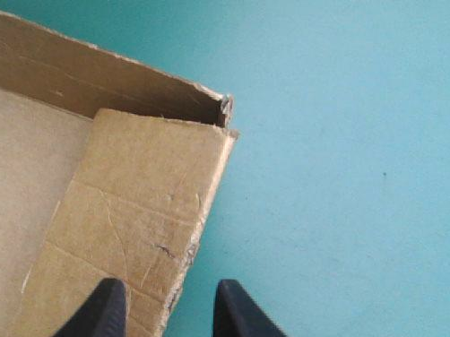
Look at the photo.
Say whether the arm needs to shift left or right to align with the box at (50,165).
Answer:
Left.
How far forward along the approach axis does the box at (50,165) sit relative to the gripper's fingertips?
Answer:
7.6 inches.
